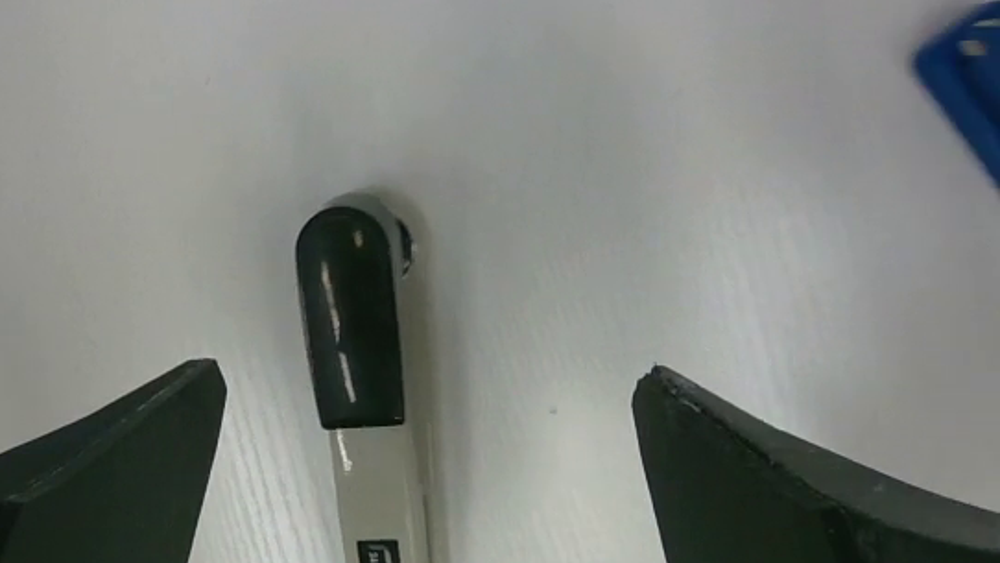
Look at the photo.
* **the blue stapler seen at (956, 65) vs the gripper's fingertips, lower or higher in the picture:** Higher.
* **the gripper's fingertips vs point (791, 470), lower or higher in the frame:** Higher.
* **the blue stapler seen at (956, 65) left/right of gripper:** Right.
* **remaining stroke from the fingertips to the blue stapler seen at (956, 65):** 11.7 cm.
